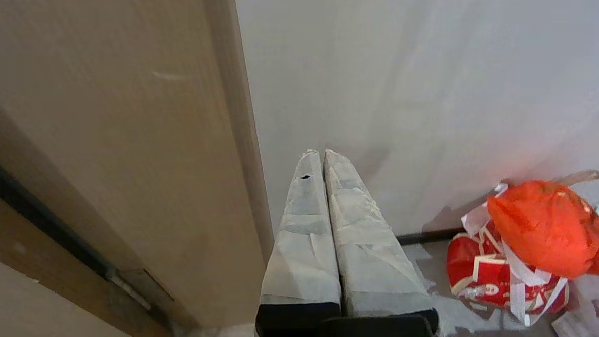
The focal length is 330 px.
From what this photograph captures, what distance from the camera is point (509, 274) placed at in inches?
25.75

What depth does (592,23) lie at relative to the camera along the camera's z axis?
0.466 meters

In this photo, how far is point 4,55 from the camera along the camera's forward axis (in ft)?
0.756

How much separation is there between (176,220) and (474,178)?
2.046 ft

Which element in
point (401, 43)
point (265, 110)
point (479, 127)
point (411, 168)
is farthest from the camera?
point (411, 168)

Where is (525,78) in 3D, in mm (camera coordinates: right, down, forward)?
(355, -142, 524)

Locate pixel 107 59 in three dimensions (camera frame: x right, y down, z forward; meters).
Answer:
(-0.142, -0.080, 0.241)

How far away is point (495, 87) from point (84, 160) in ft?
1.892

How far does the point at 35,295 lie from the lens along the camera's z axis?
1.303 feet

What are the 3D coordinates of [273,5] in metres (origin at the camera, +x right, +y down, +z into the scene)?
(-0.030, -0.190, 0.386)

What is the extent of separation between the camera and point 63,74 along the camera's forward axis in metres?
0.245

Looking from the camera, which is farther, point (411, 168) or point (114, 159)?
point (411, 168)

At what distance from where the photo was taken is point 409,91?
513 mm

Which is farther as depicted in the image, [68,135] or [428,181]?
[428,181]

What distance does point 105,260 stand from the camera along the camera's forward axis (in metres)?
0.494

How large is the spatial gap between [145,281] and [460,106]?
614 millimetres

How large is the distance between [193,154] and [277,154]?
0.261m

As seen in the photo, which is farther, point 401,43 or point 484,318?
point 484,318

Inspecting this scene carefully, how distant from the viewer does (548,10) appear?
442 mm

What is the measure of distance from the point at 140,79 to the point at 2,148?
17.4cm

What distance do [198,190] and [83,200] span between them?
0.131m

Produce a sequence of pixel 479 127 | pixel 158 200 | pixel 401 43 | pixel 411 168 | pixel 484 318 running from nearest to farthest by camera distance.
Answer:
1. pixel 158 200
2. pixel 401 43
3. pixel 479 127
4. pixel 411 168
5. pixel 484 318

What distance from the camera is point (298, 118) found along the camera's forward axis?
52.2 centimetres
